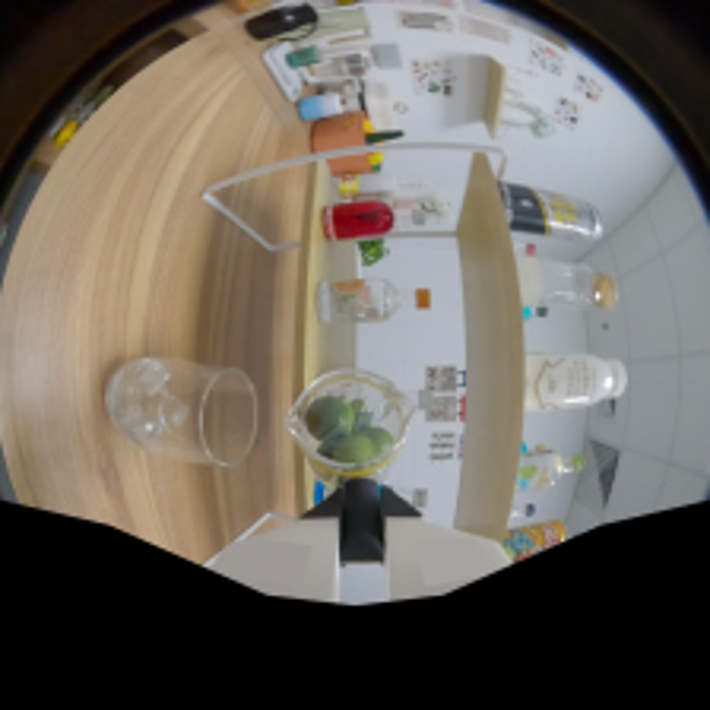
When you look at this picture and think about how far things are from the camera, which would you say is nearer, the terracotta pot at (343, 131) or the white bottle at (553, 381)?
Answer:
The white bottle is closest.
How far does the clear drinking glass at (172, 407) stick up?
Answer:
It stands 13.6 centimeters high.
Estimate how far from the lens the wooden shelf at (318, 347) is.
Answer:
24.3 centimeters from the camera.
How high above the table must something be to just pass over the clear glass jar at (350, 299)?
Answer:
Its top is 24.5 centimeters up.
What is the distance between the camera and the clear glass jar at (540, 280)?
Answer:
The clear glass jar at (540, 280) sits about 19.5 centimeters away.
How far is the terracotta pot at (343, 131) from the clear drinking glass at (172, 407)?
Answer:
Roughly 75.2 centimeters.
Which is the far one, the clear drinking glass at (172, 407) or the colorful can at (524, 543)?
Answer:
The more distant is the colorful can.
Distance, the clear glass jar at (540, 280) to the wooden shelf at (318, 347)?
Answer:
It comes to 20.8 centimeters.
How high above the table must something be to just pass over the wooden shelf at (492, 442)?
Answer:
It reaches 32.2 centimeters.
